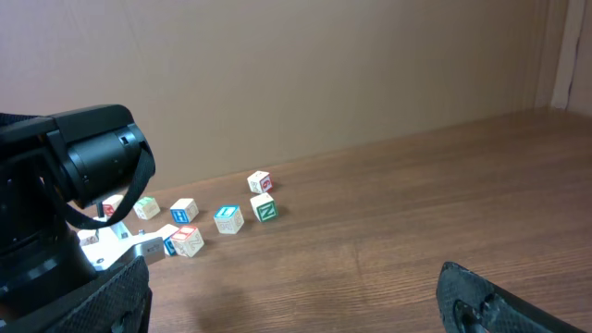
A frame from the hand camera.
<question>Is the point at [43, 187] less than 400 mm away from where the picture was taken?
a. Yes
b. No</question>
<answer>a.</answer>
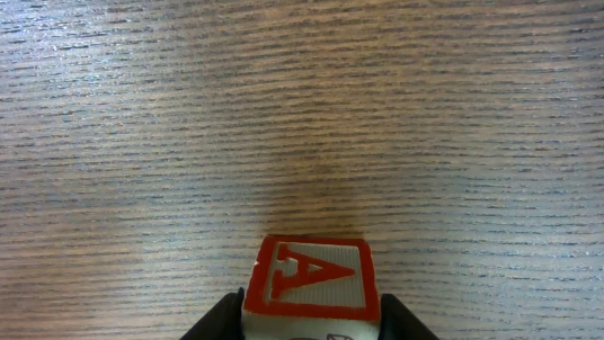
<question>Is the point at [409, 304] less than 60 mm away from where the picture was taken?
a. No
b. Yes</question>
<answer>a.</answer>
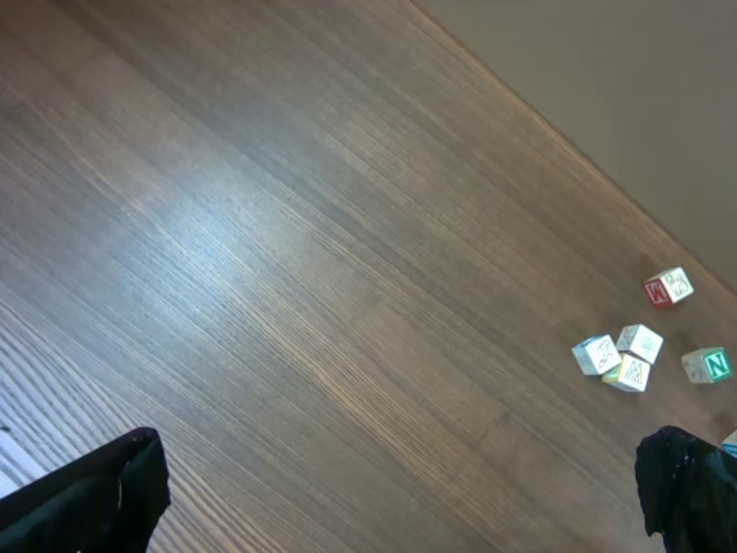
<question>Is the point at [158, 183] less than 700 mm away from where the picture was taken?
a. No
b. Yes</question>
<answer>b.</answer>
